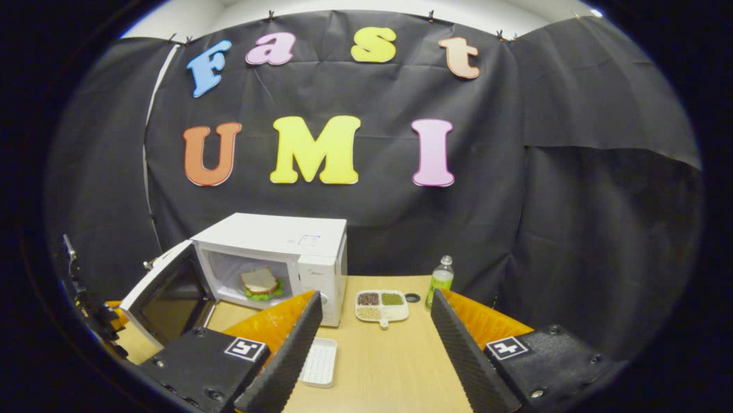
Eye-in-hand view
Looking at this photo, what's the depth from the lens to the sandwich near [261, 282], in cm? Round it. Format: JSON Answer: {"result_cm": 58}
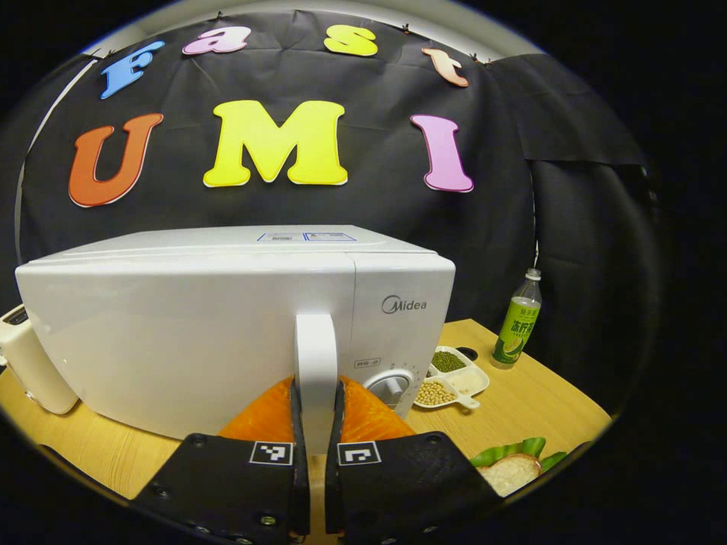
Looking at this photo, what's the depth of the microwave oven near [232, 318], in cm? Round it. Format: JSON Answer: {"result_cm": 12}
